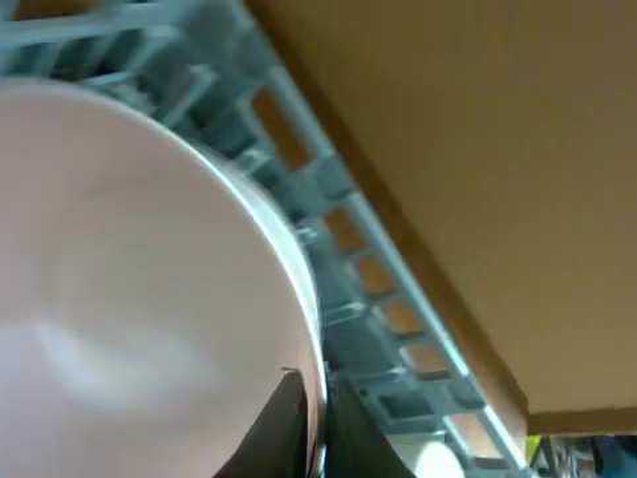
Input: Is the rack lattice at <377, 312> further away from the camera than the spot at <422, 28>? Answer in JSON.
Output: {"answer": false}
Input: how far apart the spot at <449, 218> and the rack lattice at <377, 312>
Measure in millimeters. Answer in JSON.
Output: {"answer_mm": 211}
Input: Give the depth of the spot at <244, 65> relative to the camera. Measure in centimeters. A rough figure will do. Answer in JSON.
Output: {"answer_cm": 31}
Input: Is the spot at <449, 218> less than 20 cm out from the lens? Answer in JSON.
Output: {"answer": false}
